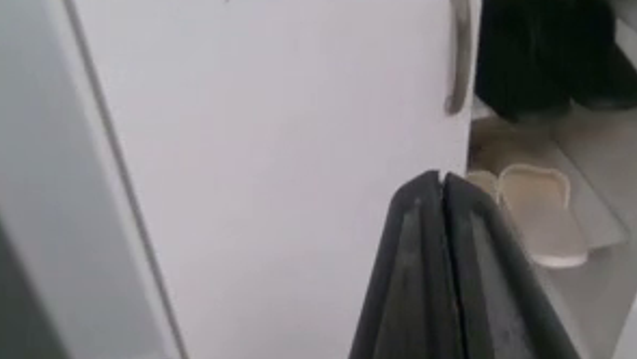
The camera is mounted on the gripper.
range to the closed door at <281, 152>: 45.8 centimetres
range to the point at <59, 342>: 86.1 centimetres
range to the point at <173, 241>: 48.4 centimetres
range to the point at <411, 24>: 42.2 centimetres
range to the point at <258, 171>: 46.3 centimetres
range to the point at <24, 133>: 69.6 centimetres
